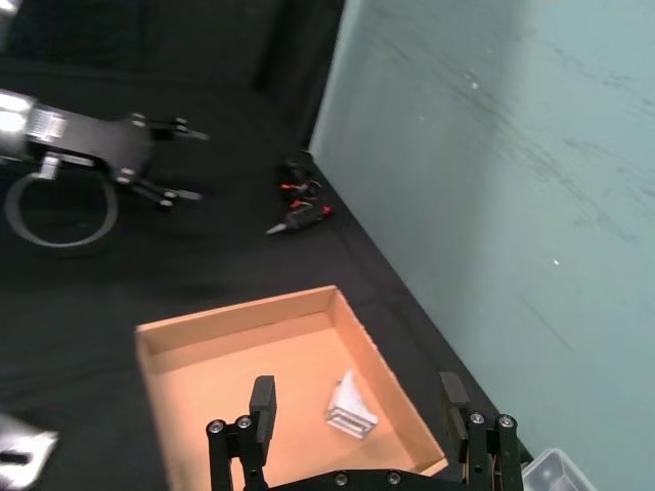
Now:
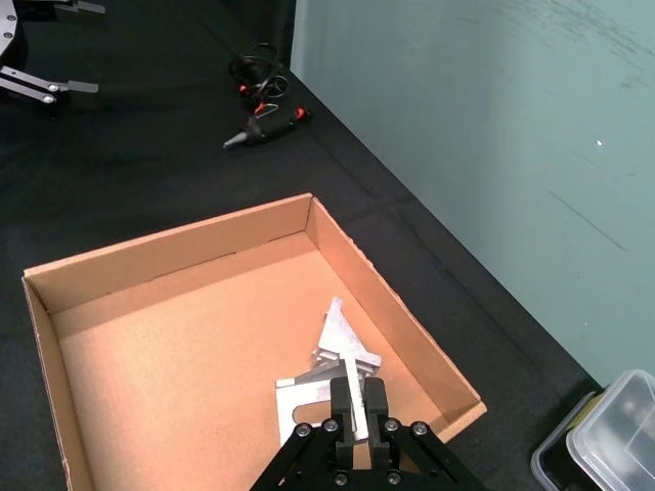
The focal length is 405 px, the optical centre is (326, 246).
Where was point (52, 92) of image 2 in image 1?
[168, 197]
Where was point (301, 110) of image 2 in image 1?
[327, 209]
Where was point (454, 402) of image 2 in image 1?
[425, 457]
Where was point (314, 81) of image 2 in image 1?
[329, 160]
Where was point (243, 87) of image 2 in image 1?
[284, 185]
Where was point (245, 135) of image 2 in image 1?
[284, 226]
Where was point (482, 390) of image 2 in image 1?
[446, 450]
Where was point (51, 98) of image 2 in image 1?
[168, 202]
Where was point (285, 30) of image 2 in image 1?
[310, 117]
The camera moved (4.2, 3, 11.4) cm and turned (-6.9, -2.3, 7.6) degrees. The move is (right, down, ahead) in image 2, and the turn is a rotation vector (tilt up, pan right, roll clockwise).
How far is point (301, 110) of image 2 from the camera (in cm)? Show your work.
Match in image 1: (327, 209)
Lens distortion: small
Without the rotation = (327, 209) rotated by (6.9, 2.3, -7.6) degrees = (335, 158)
Disparity in y = 158 - 110 = 48 px
Pixels from centre = 158 - 246 = -88 px
Depth = (focal length · move down - pixels from centre · move ahead) / disparity = (405 · 3 - (-88) · 11.4) / 48 = (1215 - (-1003.2)) / 48 = 2218.2 / 48 = 46.2 cm
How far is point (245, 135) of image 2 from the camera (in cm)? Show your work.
Match in image 1: (284, 226)
Lens distortion: small
Without the rotation = (284, 226) rotated by (6.9, 2.3, -7.6) degrees = (294, 182)
Disparity in x = 294 - 245 = 49 px
Pixels from centre = 294 - 326 = -32 px
Depth = (focal length · move right - pixels from centre · move ahead) / disparity = (405 · 4.2 - (-32) · 11.4) / 49 = (1701 - (-364.8)) / 49 = 2065.8 / 49 = 42.2 cm
